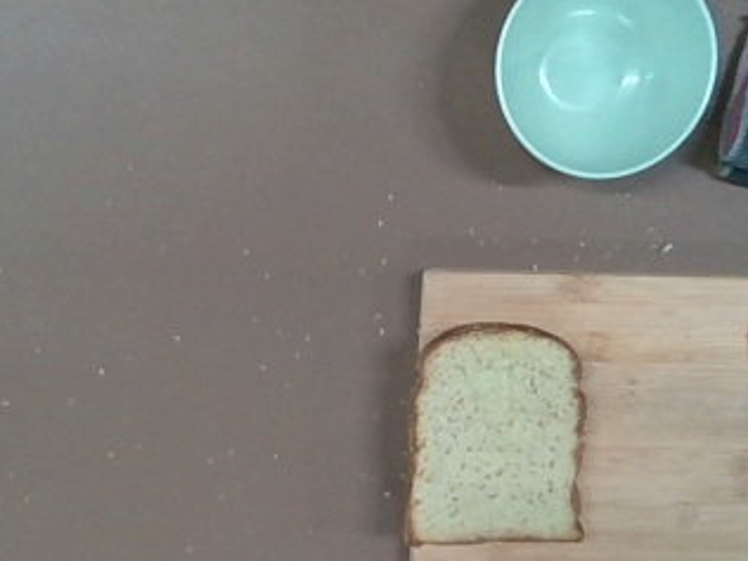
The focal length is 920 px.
Question: How far is the bread slice @ (498, 413) from where the picture was taken? Answer in cm. Digits only.
Answer: 57.3

Question: How far is the wooden cutting board @ (675, 479) from where the picture was taken? Answer in cm. Digits only.
Answer: 59.1

Question: How wide is the bread slice @ (498, 413), for grasping purposes? Answer in cm. Digits only.
Answer: 10.5

Question: The bread slice @ (498, 413) and the wooden cutting board @ (675, 479): distance? Answer in cm. Digits only.
Answer: 12.8

